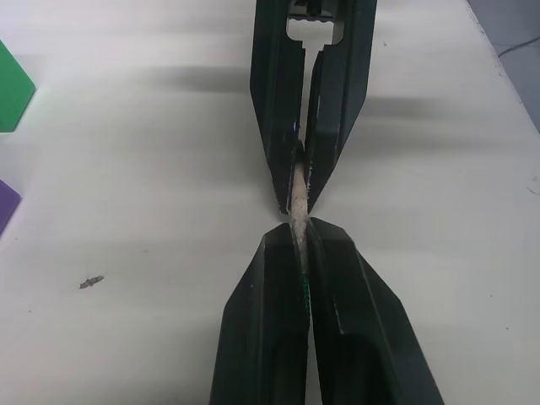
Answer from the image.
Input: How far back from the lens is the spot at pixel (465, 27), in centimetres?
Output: 17.8
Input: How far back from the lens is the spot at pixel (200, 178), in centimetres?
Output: 12.2
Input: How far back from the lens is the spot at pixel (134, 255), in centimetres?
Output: 10.7
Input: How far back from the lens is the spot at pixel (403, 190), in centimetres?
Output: 11.9
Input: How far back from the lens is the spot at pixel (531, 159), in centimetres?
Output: 12.6
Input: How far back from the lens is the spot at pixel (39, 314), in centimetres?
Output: 9.9
